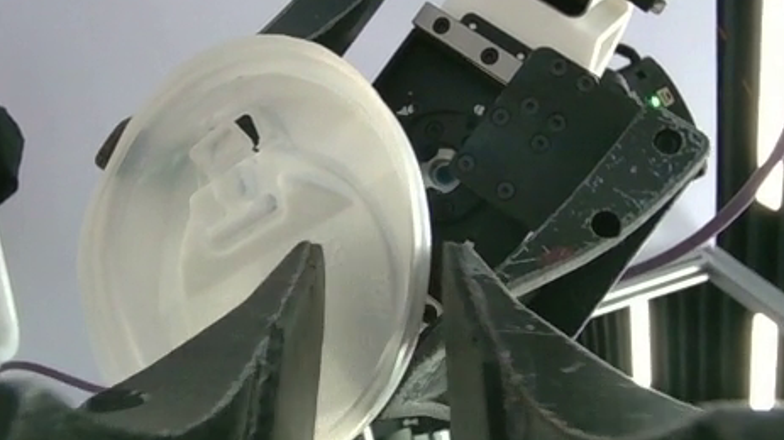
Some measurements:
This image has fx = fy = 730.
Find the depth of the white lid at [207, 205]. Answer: 0.168 metres.
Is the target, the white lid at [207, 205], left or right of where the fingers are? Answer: Left.
